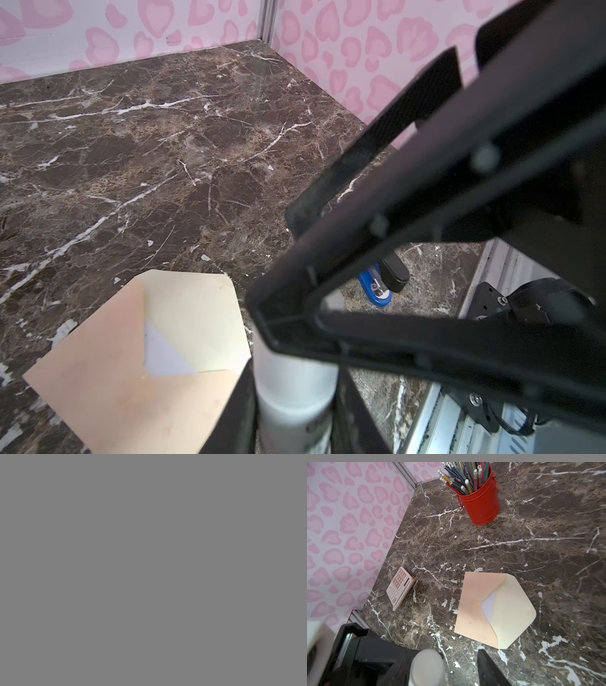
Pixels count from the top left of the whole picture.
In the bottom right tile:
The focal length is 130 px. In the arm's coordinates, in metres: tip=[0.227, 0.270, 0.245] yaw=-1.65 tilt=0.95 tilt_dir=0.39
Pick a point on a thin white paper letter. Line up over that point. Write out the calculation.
Thin white paper letter: at (488, 608)
Where the gripper would land: (499, 628)
Error right in the picture: about -0.018 m
Error up in the picture: about 0.042 m
Picture right, in the arm's axes = (cos(yaw), sin(yaw)) = (cos(-1.65), sin(-1.65)) = (-0.079, -0.997)
Picture up, in the arm's axes = (-sin(yaw), cos(yaw)) = (0.997, -0.079)
Move = error right * picture right + error up * picture up = -0.018 * (-0.079, -0.997) + 0.042 * (0.997, -0.079) = (0.043, 0.015) m
Target = tip + move = (0.227, 0.270) + (0.043, 0.015) = (0.270, 0.285) m
Length of the move = sqrt(0.043^2 + 0.015^2) = 0.046 m
Lined up before the move (within 0.02 m)? 0.046 >= 0.02, so no
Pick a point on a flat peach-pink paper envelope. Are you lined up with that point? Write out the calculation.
Flat peach-pink paper envelope: at (475, 612)
Where the gripper would land: (499, 628)
Error right in the picture: about -0.054 m
Error up in the picture: about 0.034 m
Picture right, in the arm's axes = (cos(yaw), sin(yaw)) = (cos(-1.65), sin(-1.65)) = (-0.079, -0.997)
Picture up, in the arm's axes = (-sin(yaw), cos(yaw)) = (0.997, -0.079)
Move = error right * picture right + error up * picture up = -0.054 * (-0.079, -0.997) + 0.034 * (0.997, -0.079) = (0.038, 0.051) m
Target = tip + move = (0.227, 0.270) + (0.038, 0.051) = (0.265, 0.321) m
Length of the move = sqrt(0.038^2 + 0.051^2) = 0.064 m
Lined up (within 0.02 m)? 0.064 >= 0.02, so no
